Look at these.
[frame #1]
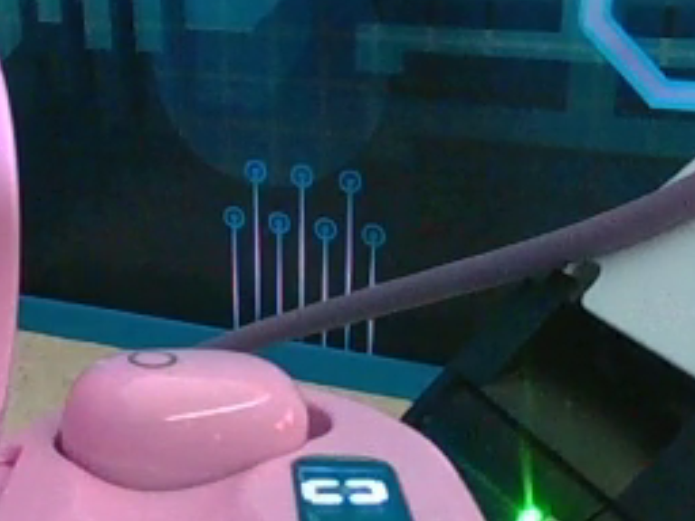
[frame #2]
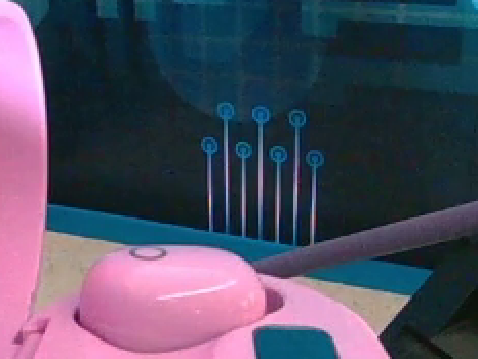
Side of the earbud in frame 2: left.
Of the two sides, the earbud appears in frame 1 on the left.
